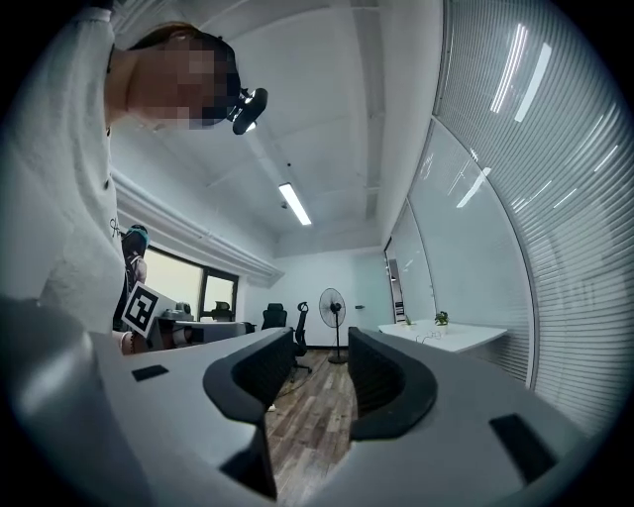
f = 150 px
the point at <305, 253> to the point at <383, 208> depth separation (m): 1.1
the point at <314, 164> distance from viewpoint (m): 2.5
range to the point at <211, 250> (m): 2.3
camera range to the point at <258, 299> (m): 3.6
